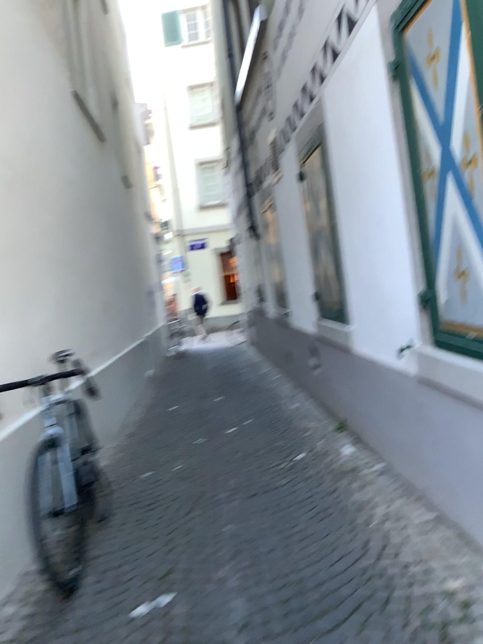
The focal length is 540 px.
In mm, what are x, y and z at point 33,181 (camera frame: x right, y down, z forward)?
(-1406, -906, 3625)

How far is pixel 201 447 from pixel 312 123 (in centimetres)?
282

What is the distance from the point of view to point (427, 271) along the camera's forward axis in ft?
7.89

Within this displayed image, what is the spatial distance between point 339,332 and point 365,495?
144 cm

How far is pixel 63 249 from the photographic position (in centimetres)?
427

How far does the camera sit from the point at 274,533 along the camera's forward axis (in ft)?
9.25

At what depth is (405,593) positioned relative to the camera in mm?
2104

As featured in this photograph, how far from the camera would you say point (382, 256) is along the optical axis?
2.99m

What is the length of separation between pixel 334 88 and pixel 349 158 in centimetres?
51

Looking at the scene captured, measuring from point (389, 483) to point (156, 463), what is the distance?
74.8 inches

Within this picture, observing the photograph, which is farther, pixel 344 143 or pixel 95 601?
pixel 344 143

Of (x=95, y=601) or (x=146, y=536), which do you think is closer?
(x=95, y=601)

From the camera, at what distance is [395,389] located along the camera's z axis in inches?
120

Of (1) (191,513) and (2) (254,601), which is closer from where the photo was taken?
(2) (254,601)

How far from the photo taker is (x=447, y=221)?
2164mm

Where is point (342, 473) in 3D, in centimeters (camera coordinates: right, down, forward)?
(67, 104, 352)

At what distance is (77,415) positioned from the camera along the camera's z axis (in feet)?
12.5

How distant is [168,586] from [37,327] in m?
1.84

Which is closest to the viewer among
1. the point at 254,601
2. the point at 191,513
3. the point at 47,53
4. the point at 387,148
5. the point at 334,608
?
the point at 334,608

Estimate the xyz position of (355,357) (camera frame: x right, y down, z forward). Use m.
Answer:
(0.82, 0.30, 3.85)

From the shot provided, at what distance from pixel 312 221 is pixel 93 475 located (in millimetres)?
2665

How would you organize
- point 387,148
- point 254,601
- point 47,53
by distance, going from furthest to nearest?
point 47,53
point 387,148
point 254,601

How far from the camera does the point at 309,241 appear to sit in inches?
185
